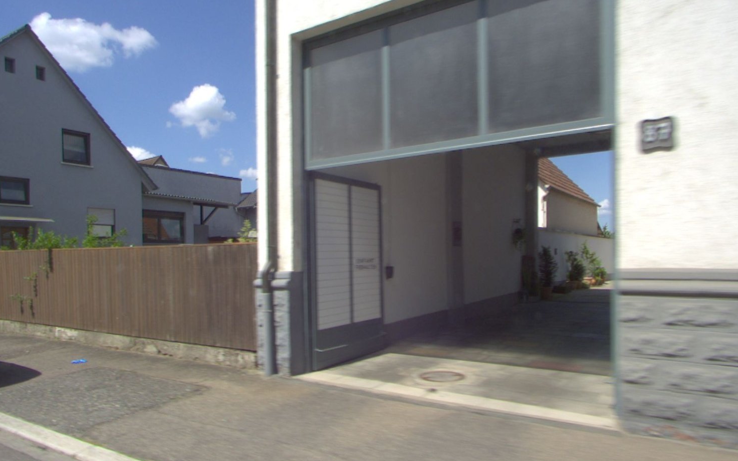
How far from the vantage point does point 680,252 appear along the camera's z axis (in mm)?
3985

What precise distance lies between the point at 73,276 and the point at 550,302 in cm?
1177

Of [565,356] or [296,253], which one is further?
[565,356]

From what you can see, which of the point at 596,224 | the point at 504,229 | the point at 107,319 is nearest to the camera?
the point at 107,319

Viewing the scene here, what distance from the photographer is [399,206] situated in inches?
338

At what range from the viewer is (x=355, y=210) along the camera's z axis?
23.2ft

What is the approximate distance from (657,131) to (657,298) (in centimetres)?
126

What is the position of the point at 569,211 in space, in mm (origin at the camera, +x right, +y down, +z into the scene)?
(7725, -667, 19558)

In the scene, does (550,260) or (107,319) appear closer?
(107,319)

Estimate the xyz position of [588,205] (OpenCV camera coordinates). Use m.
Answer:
(9.70, -1.05, 22.48)

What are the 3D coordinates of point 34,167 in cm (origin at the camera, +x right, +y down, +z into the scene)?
(-1256, -227, 1806)

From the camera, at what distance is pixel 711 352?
3731 mm

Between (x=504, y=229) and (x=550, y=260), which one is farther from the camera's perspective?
(x=550, y=260)

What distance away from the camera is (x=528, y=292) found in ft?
43.7

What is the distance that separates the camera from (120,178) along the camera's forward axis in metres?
20.9

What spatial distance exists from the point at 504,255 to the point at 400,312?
517cm

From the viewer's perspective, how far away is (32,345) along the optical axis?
7923mm

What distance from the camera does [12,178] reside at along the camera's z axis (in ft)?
57.5

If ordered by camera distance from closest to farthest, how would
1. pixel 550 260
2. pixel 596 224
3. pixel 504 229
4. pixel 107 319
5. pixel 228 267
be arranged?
pixel 228 267 < pixel 107 319 < pixel 504 229 < pixel 550 260 < pixel 596 224

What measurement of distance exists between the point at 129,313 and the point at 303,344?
344 cm

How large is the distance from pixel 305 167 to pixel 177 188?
30256mm

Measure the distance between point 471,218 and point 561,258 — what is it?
7932 millimetres

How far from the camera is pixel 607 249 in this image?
978 inches
